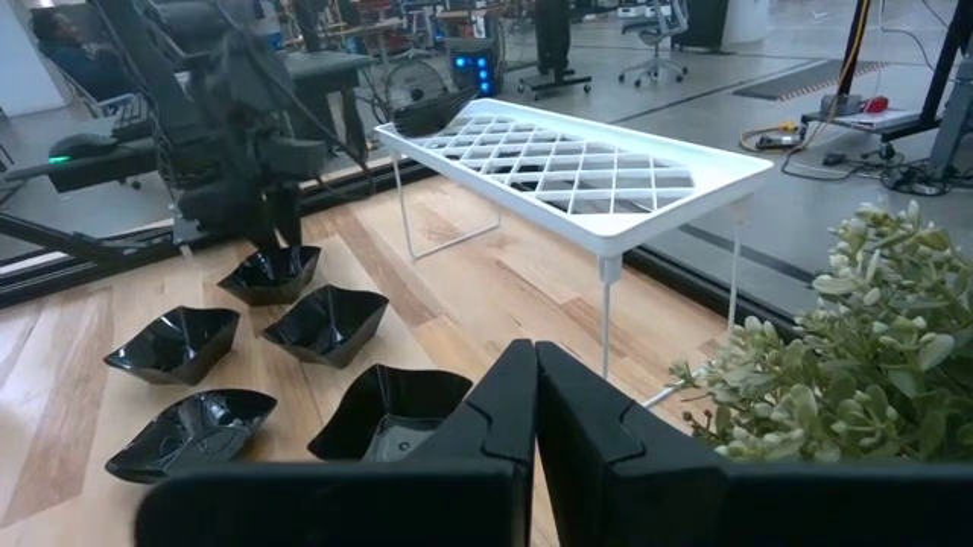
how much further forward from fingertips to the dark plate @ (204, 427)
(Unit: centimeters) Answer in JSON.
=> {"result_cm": 19.8}
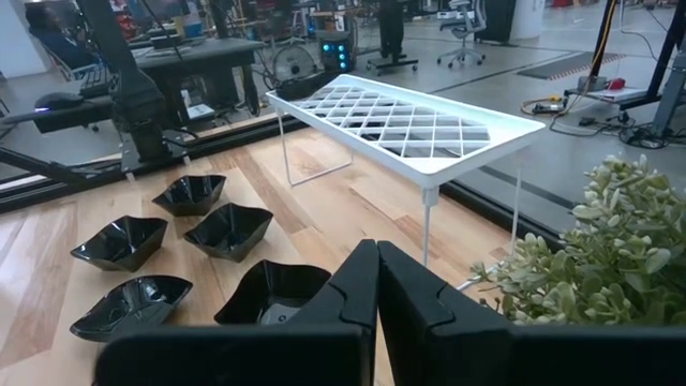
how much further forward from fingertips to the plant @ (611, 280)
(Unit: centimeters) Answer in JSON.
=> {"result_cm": 1.7}
